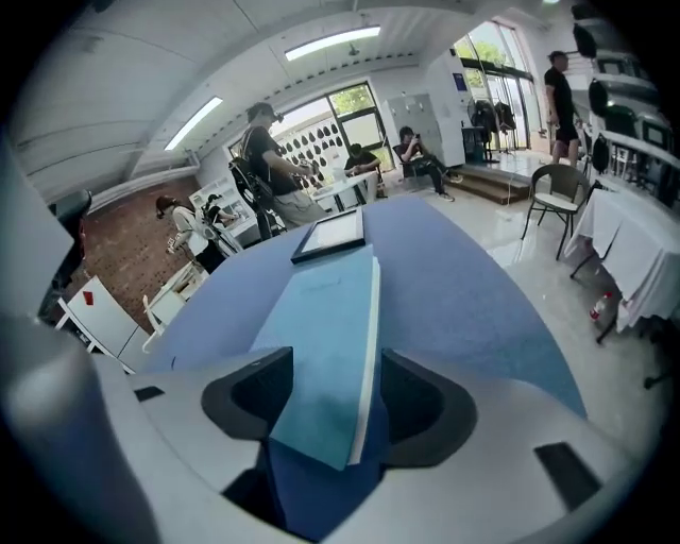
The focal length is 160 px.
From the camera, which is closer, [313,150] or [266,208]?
[266,208]

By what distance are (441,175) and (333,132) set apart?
99.92 inches

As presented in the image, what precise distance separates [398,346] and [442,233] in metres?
0.201

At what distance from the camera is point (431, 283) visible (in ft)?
0.556

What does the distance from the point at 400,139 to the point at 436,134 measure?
3.153 ft

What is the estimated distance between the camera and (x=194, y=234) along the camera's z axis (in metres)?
1.447

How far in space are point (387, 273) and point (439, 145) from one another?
155.70 inches

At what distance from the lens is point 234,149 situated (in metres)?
2.999

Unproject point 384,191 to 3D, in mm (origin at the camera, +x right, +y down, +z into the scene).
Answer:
(998, -1734, 3269)

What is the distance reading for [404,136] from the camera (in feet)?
6.979

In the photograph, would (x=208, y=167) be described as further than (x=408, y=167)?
Yes

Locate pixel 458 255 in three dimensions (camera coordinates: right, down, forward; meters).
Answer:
(0.159, -0.020, 0.185)

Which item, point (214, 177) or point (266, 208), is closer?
point (266, 208)

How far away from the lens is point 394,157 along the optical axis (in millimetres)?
3214

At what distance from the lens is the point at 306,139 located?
304.4 centimetres

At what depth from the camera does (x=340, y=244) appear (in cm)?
29.4

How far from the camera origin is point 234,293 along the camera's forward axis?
0.347m
